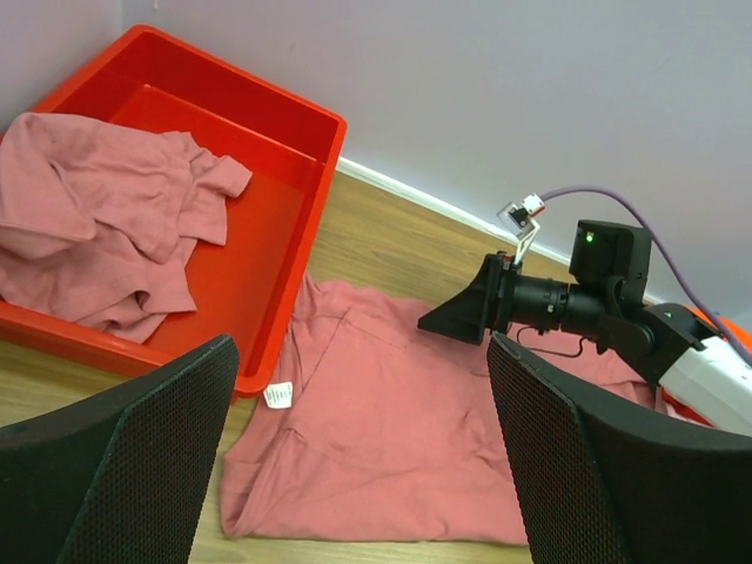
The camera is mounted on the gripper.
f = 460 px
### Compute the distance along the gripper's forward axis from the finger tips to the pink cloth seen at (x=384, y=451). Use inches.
3.6 in

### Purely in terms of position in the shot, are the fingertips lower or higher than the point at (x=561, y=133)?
lower

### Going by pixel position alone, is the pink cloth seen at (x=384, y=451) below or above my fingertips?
below

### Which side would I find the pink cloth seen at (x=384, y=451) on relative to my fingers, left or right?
right

